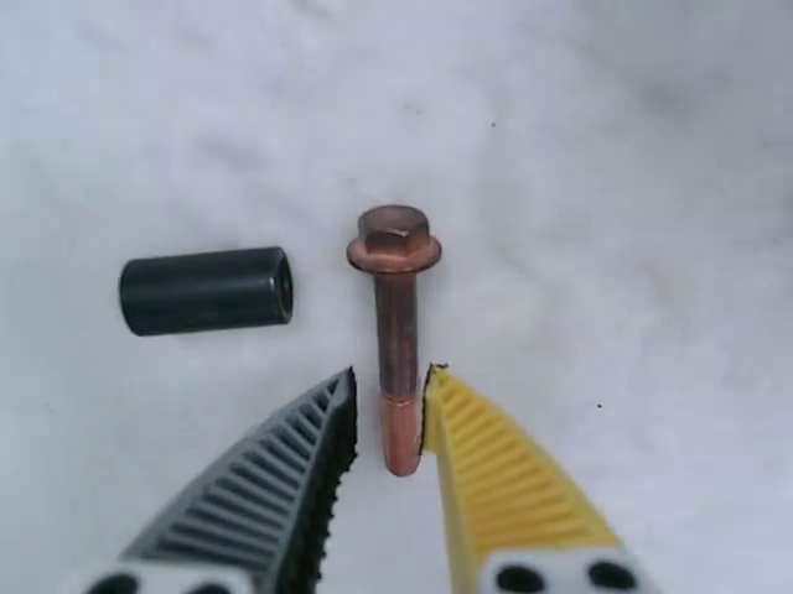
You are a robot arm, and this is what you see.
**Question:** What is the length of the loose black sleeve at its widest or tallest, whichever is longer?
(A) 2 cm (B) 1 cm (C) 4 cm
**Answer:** (C) 4 cm

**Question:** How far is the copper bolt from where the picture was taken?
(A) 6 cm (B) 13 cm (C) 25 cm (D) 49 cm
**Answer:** (B) 13 cm

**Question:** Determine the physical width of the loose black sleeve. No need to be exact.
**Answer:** 2 cm

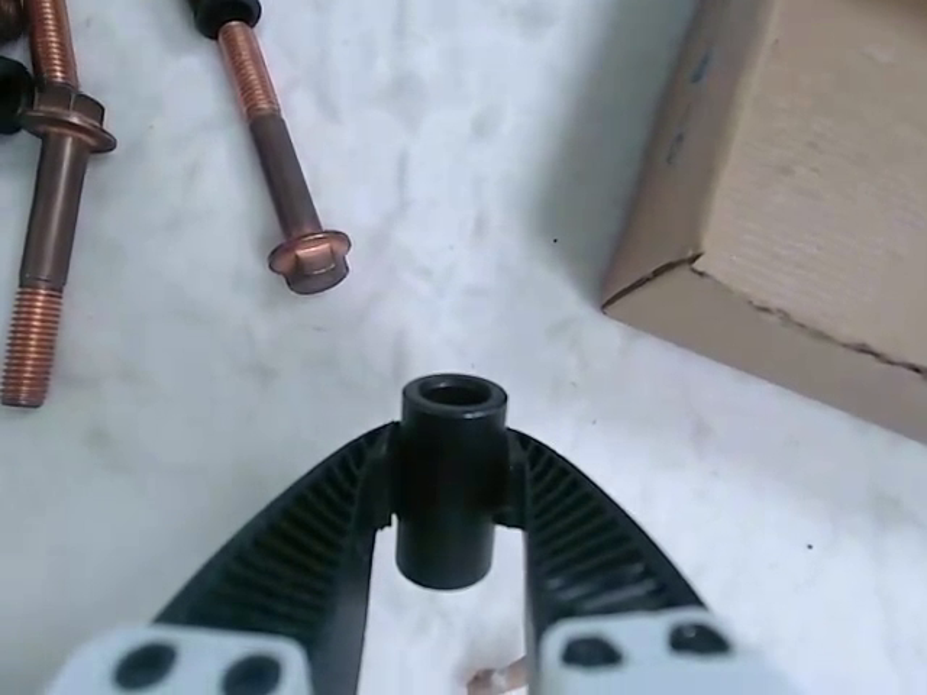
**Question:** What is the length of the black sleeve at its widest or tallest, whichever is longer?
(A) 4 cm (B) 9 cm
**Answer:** (A) 4 cm

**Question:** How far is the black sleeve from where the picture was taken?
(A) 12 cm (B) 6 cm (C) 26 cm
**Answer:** (A) 12 cm

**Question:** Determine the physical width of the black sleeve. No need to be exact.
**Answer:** 2 cm

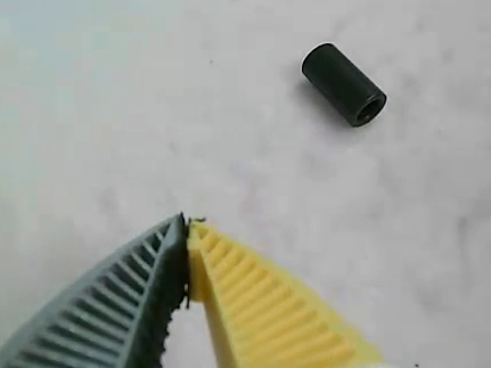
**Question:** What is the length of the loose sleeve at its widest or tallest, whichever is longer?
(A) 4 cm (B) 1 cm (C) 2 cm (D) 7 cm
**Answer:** (A) 4 cm

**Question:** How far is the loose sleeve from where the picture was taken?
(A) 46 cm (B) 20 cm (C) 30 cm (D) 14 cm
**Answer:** (B) 20 cm

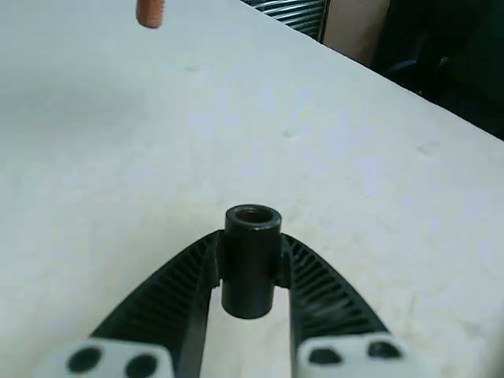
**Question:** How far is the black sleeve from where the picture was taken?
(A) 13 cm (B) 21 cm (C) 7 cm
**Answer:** (A) 13 cm

